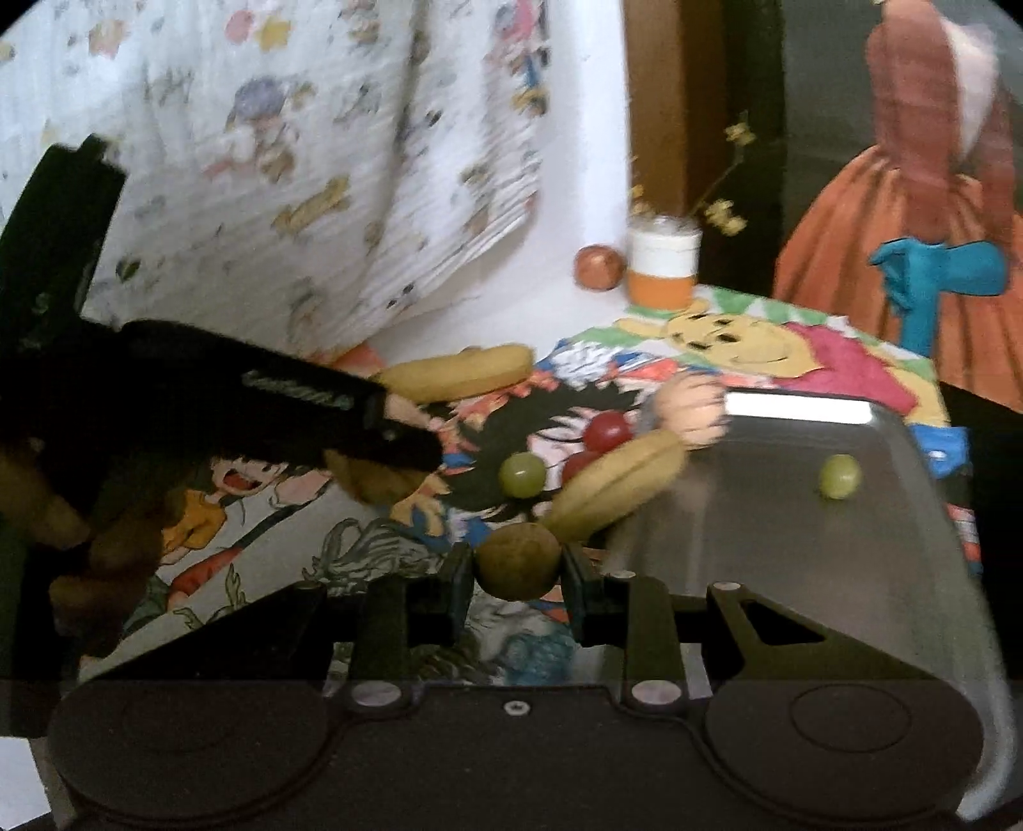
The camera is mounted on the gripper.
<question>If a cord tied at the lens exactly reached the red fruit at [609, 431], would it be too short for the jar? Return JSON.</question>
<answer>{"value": "yes"}</answer>
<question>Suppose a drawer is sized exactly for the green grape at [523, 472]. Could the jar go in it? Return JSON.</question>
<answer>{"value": "no"}</answer>
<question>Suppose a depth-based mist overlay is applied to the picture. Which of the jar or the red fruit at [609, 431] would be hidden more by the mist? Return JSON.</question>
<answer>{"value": "the jar"}</answer>
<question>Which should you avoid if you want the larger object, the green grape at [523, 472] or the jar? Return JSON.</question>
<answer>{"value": "the green grape"}</answer>
